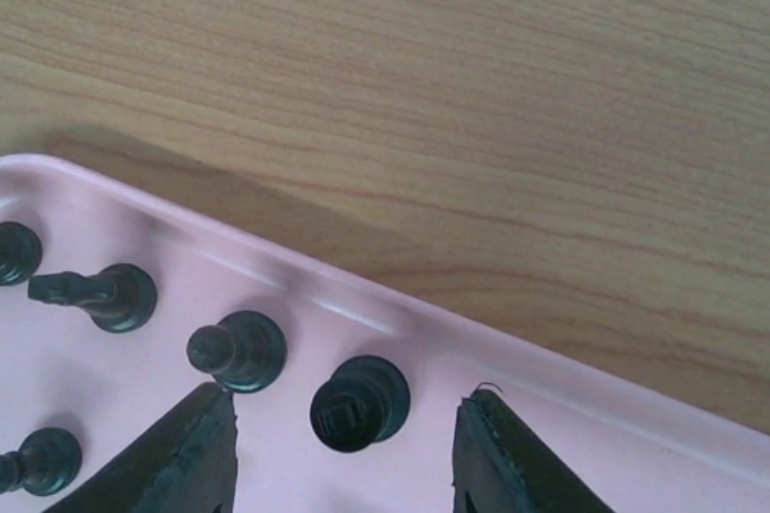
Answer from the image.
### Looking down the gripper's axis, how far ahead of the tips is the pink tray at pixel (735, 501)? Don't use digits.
Seventeen millimetres

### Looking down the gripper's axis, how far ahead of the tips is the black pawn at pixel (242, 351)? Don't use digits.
Thirty-three millimetres

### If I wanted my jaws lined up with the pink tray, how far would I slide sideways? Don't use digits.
Eighty-two millimetres right

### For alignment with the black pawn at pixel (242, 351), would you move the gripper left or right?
Left

